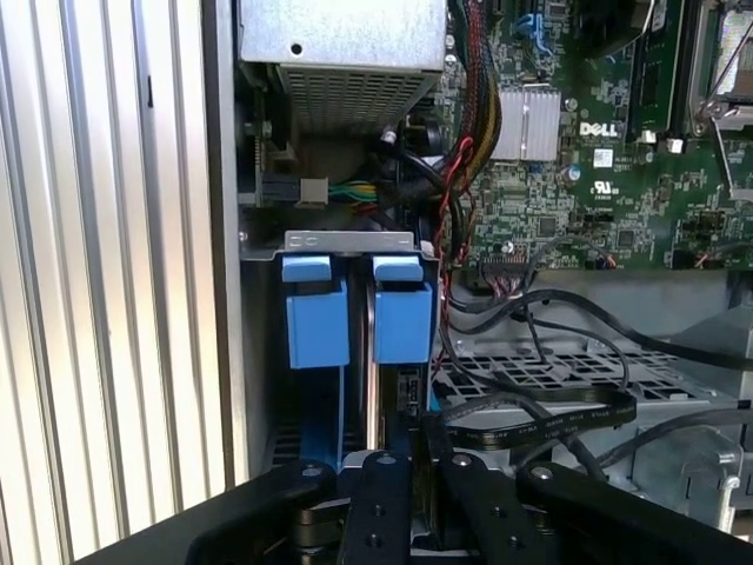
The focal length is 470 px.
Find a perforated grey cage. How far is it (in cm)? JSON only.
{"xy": [357, 64], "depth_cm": 14.1}
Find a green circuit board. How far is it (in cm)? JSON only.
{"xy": [644, 200], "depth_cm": 31.4}
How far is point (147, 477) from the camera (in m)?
0.323
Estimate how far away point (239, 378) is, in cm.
14.9
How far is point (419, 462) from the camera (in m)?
0.123
